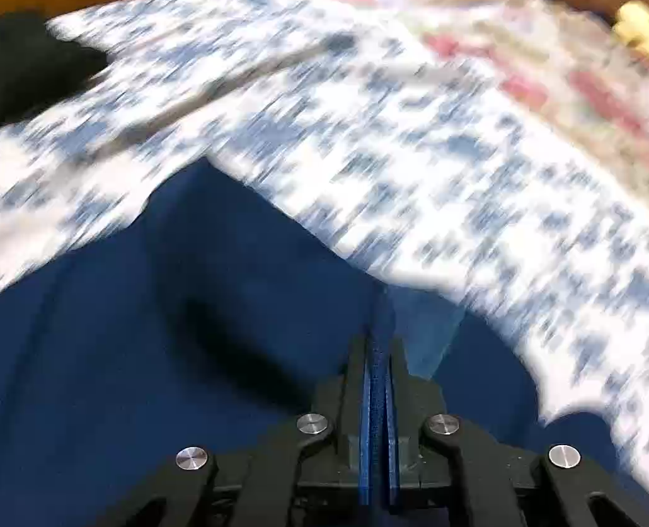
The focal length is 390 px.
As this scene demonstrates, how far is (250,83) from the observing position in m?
0.39

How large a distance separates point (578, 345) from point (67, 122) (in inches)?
19.02

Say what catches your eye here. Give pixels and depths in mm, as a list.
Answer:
- bedspread (442,148): 372 mm

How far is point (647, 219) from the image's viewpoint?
387mm

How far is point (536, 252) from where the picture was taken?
30.8 centimetres

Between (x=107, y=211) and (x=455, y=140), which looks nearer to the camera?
(x=107, y=211)

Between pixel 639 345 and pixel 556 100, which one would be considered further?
pixel 556 100

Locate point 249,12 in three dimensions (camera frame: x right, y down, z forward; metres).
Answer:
(-0.131, -0.390, 0.525)

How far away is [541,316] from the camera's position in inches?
10.35

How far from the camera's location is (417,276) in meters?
0.27

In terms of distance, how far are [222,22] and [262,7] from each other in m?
0.10

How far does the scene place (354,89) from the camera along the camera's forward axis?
0.41 metres

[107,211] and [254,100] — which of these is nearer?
[107,211]

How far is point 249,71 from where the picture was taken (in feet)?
1.32

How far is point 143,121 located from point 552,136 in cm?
49.1

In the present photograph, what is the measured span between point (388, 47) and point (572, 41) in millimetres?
826

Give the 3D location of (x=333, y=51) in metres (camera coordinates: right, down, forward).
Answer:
(0.005, -0.278, 0.468)

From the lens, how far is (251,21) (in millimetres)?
501
